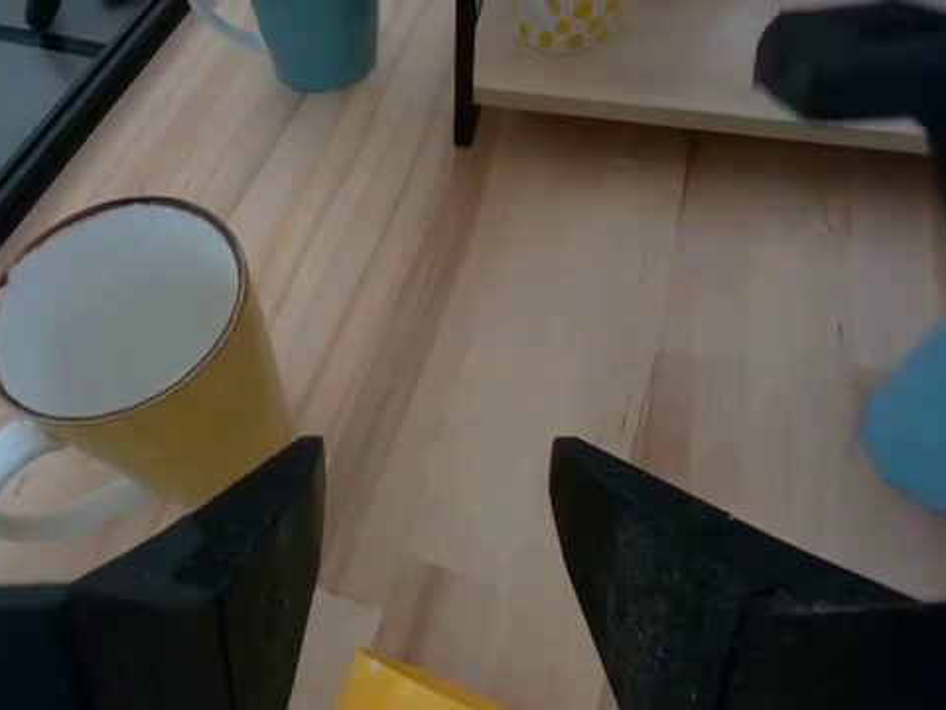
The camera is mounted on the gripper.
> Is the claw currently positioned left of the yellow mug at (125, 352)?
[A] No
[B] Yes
A
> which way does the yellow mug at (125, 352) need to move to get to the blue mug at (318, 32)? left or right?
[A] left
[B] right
B
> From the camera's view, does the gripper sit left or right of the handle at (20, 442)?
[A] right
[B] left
A
